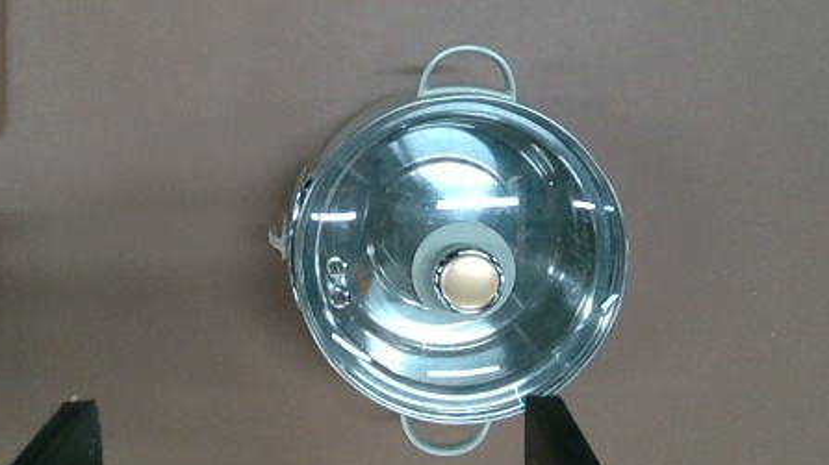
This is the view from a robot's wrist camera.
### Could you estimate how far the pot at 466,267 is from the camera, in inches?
The pot at 466,267 sits about 18.4 inches away.

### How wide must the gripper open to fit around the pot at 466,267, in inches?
Just about 9.4 inches.

